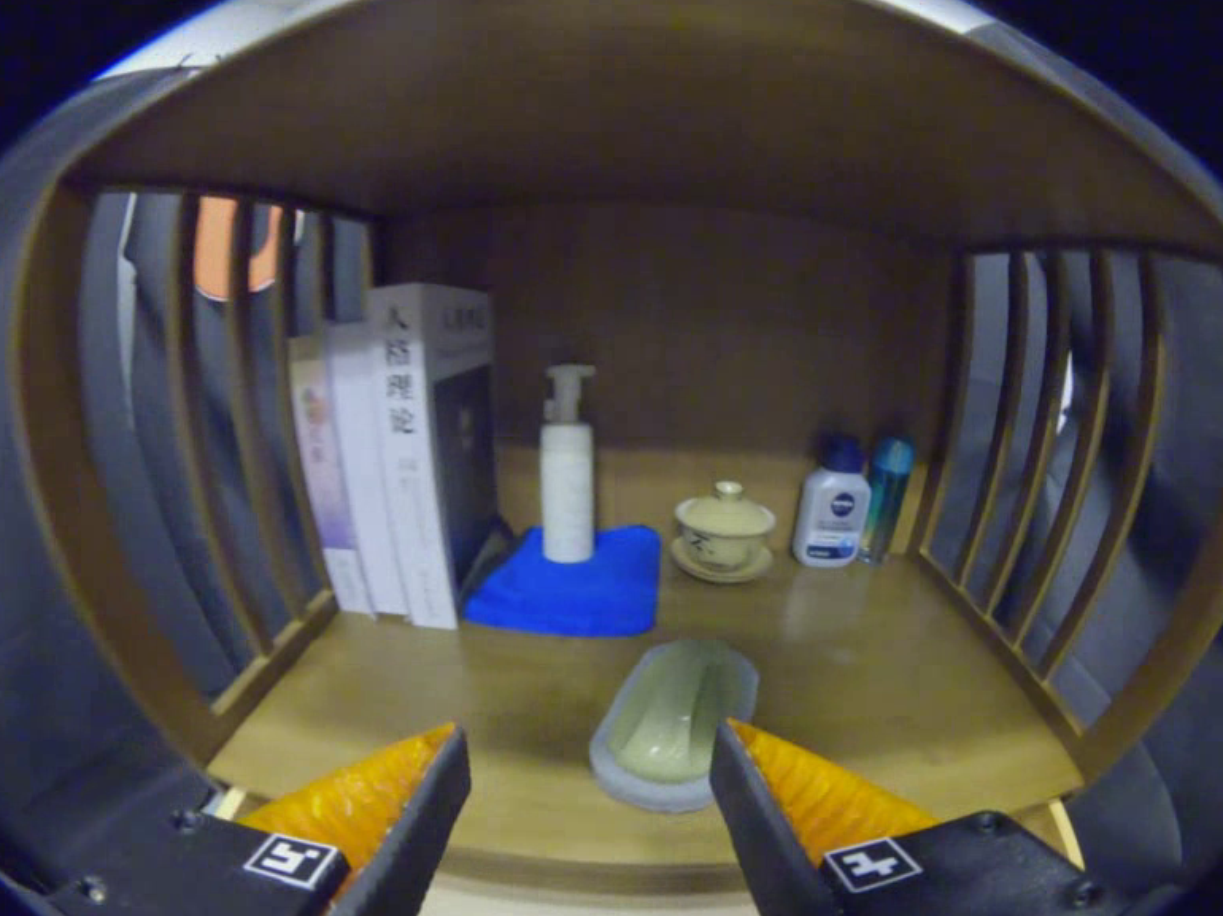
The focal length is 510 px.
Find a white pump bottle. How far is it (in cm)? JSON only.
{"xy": [564, 435], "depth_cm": 38.4}
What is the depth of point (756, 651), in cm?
32.0
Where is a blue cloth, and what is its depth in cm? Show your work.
Pixel: (593, 599)
Opposite edges: (486, 581), (658, 581)
Span in the image = 658 - 486 = 172 px
Physical span ≈ 12.8 cm
Distance = focal length · physical span / span in the image = 510 · 12.8 / 172 = 38.0 cm
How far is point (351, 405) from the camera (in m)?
0.28
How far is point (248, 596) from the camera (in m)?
0.26
